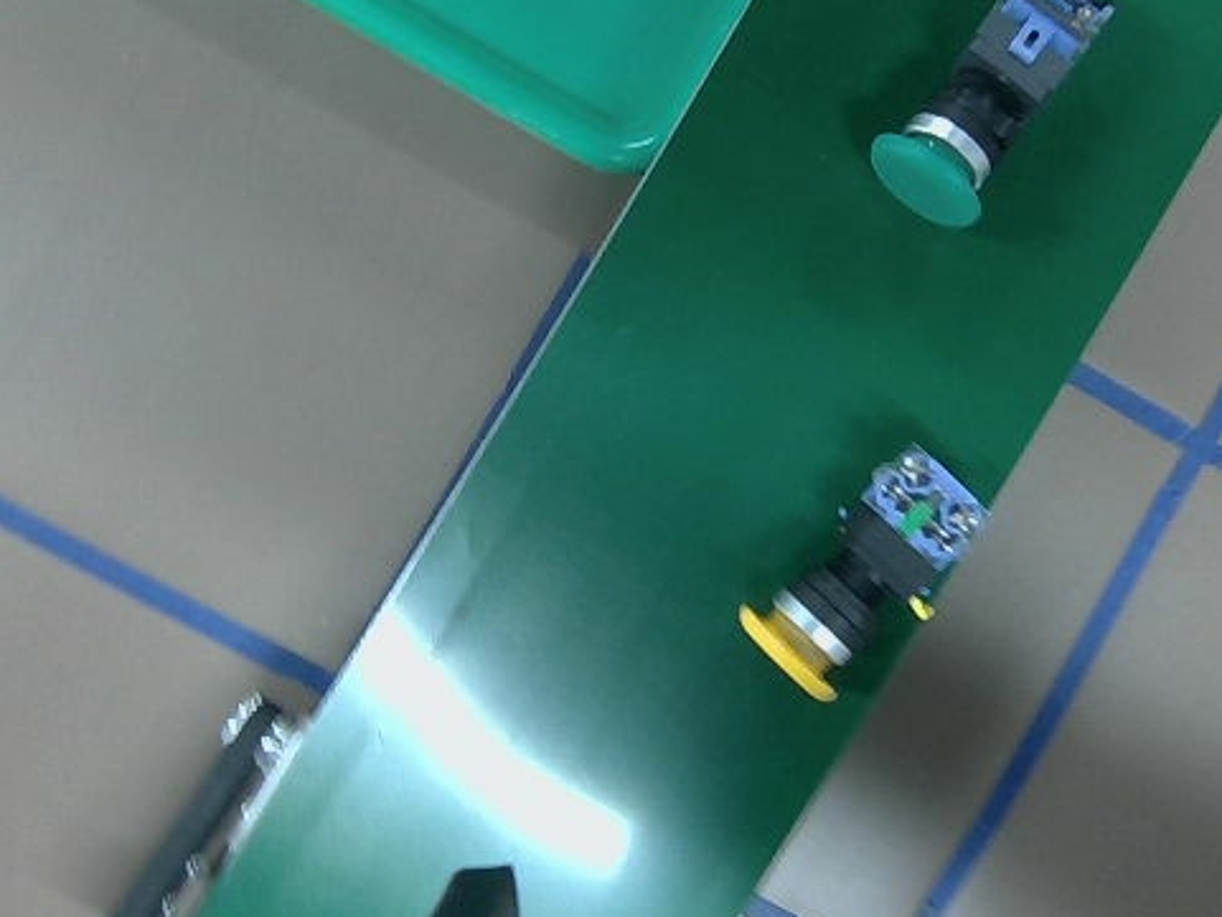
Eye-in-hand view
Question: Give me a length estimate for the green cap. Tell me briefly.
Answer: close to 3.8 centimeters

